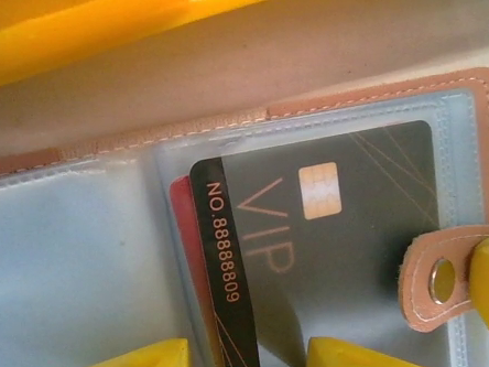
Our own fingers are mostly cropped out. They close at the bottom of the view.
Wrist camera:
In the camera on the hand, the red card @ <181, 211> is how much up or down from the gripper center line?
A. down 3.2 centimeters
B. up 3.2 centimeters
B.
Is the gripper lined up with the dark VIP card @ <351, 233> to within 2 centimeters?
A. Yes
B. No
B.
How far should the hand move laterally to line up with the yellow bin @ <110, 0>?
left 1.8 centimeters
In this wrist-cam shot, is the red card @ <181, 211> on the left or the right side of the fingers?
A. right
B. left
B.
From the end effector's own viewpoint, up or down to point at the yellow bin @ <110, 0>?
A. up
B. down
A.
